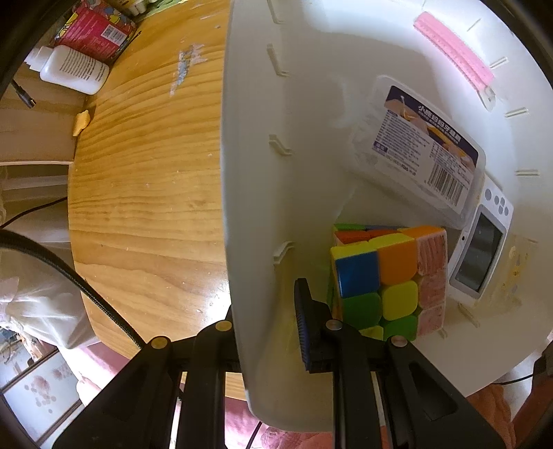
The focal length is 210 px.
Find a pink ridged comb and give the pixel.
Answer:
[453, 52]

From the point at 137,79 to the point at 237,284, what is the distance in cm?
21.9

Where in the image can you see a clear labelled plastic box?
(425, 152)

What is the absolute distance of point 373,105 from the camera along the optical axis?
8.6cm

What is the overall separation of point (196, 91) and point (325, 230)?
0.145 m

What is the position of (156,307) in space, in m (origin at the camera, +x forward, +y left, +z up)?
(0.169, 0.115, -0.074)

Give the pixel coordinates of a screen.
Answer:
[480,249]

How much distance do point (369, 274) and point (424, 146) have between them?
0.074m

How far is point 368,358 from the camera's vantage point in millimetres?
64

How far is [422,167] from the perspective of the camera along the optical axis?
88 mm

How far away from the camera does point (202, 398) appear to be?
0.142 ft

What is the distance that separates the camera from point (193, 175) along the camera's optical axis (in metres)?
0.143

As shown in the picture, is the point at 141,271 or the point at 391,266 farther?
the point at 141,271

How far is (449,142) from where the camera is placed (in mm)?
82

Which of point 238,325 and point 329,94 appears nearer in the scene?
point 238,325

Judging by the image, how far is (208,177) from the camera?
0.142m

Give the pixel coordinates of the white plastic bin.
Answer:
(256, 180)

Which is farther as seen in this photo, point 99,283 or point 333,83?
point 99,283

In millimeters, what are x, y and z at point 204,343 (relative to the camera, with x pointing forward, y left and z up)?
(66, 27, -41)

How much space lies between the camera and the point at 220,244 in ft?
0.487

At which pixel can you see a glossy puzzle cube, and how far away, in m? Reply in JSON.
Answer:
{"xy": [387, 276], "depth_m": 0.078}
